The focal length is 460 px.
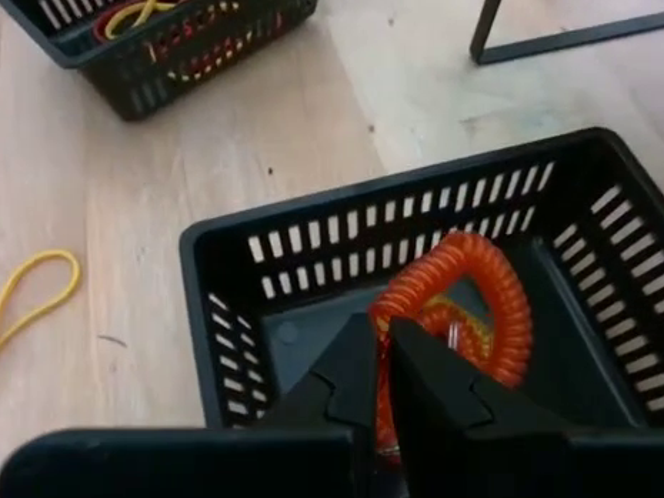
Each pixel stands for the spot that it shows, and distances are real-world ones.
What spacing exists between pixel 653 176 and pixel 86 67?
0.261m

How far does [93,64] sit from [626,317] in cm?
23.3

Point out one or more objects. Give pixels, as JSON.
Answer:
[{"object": "orange coiled ring", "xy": [467, 293]}]

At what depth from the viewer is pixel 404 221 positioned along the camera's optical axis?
0.168m

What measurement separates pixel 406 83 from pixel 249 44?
0.087m

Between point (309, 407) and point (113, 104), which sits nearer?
point (309, 407)

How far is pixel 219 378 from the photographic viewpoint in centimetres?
12.7

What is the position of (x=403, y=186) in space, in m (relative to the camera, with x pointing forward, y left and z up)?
(0.153, -0.024, 0.021)

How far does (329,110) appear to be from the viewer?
0.788 ft

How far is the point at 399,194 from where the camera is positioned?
156 millimetres

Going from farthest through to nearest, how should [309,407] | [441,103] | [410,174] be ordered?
[441,103], [410,174], [309,407]

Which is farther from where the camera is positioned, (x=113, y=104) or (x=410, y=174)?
(x=113, y=104)

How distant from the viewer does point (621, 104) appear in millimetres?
241

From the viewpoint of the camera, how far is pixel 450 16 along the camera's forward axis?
27.4 cm

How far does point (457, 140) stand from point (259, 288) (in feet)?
0.415

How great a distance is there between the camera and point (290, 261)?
0.167 metres

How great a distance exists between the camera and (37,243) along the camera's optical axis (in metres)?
0.205

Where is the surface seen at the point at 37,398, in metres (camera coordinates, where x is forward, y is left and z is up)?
(0.174, 0.112, -0.057)
